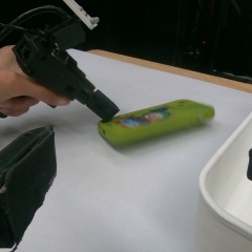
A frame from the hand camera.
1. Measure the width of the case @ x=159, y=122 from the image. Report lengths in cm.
A grasp on the case @ x=159, y=122 requires a jaw opening of about 4.3 cm.
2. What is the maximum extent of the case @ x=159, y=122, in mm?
Tip to tip, the case @ x=159, y=122 measures about 155 mm.
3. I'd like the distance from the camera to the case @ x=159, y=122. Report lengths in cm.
Measured from the camera, the case @ x=159, y=122 is 28.7 cm away.
